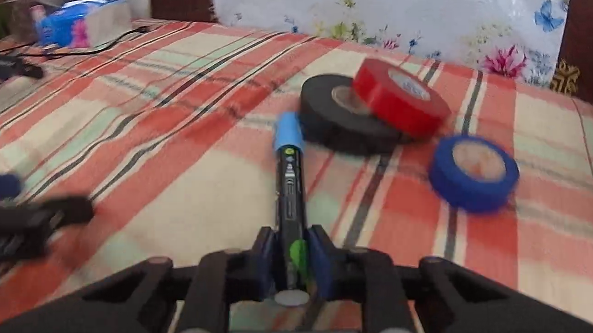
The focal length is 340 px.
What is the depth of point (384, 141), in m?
0.20
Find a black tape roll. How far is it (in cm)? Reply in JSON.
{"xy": [336, 121], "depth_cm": 20.0}
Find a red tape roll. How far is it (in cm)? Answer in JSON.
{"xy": [396, 98], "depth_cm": 19.4}
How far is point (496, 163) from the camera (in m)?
0.18
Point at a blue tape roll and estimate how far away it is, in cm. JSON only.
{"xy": [478, 186], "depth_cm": 16.2}
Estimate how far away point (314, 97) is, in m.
0.22
